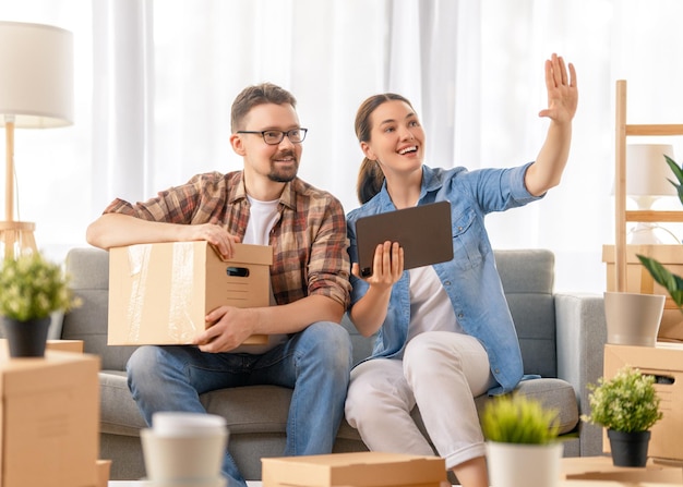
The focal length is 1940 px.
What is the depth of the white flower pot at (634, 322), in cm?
476.0
